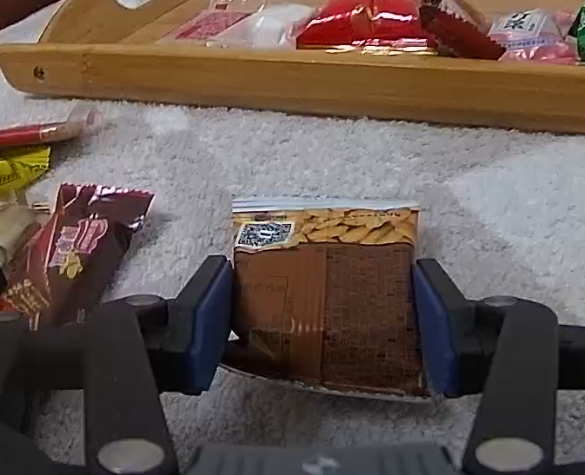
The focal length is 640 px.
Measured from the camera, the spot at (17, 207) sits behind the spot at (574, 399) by 9 centimetres.
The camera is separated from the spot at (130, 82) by 29 centimetres.
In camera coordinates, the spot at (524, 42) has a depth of 25 centimetres.
